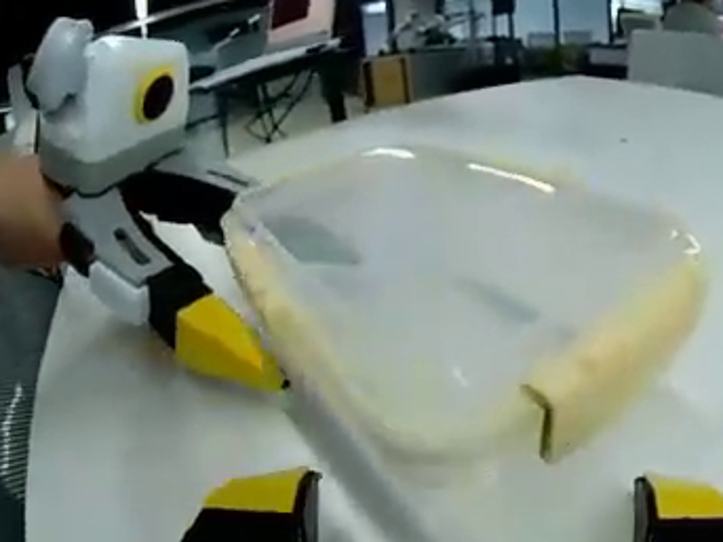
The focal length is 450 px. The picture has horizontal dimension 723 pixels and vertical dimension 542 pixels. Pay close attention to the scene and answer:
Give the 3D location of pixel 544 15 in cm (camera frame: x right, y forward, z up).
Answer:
(212.2, 462.0, 326.9)

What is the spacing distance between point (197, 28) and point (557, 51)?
482.8 centimetres

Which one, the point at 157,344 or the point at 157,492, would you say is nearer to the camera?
the point at 157,492

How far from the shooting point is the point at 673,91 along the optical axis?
0.74 meters

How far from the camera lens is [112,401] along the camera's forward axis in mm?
211

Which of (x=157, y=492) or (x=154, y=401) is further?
(x=154, y=401)

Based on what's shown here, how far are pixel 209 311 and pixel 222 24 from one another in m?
6.60

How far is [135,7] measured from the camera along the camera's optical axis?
16.053 ft

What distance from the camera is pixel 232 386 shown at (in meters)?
0.20

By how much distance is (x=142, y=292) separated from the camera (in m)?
0.17

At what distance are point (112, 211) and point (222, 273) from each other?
13.2cm

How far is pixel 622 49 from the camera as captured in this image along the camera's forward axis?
3.69 m

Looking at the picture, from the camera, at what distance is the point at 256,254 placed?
5.95 inches

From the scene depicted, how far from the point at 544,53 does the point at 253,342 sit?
5.46 meters

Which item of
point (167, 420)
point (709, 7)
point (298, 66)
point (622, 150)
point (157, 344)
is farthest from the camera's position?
point (709, 7)

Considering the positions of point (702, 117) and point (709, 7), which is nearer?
point (702, 117)

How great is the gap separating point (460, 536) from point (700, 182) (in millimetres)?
355

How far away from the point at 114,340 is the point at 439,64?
17.374 feet

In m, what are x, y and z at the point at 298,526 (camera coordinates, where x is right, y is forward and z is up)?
(-0.016, 0.082, -0.052)

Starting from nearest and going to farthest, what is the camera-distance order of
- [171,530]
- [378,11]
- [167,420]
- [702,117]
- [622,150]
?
[171,530] < [167,420] < [622,150] < [702,117] < [378,11]

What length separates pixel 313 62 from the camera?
75.5cm

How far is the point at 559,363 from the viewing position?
0.237 feet

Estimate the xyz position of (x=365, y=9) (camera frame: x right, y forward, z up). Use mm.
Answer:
(-124, 5646, 3725)
